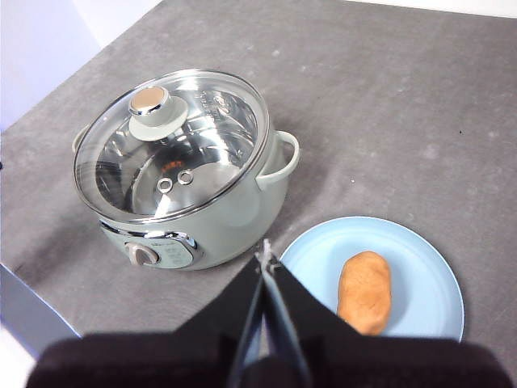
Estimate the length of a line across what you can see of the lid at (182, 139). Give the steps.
True size ≈ 23.5 cm
Edge pixels: (82, 196), (259, 96)
Size in the image = √((259 − 82)² + (196 − 96)²) = 203 px
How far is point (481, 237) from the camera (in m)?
0.42
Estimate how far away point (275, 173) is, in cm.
38.5
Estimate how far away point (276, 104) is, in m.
0.63
